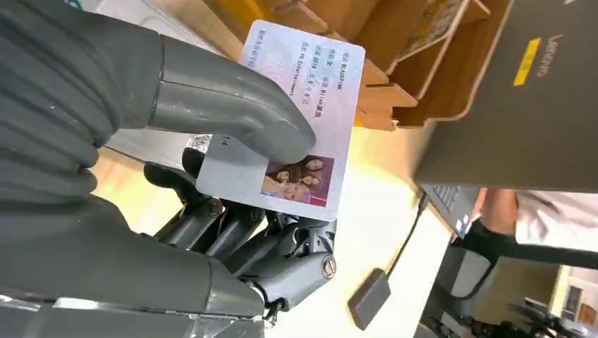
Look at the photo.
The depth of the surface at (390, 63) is 19.8 cm.
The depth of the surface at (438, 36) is 17.3 cm.
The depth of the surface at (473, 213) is 61.0 cm.
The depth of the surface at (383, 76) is 19.5 cm.
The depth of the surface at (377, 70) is 19.3 cm.
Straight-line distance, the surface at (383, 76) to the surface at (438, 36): 3.8 cm.
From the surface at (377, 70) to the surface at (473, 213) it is 53.5 cm.
